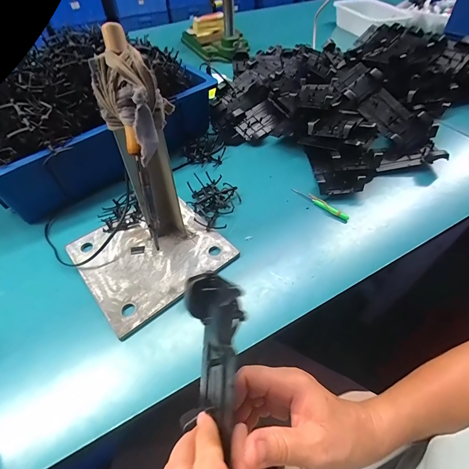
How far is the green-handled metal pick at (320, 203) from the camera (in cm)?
50.1
